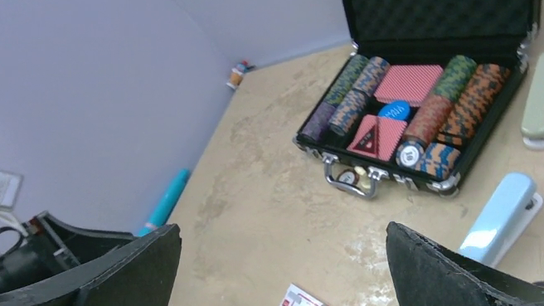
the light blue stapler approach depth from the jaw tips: 5.3in.
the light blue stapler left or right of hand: Right.
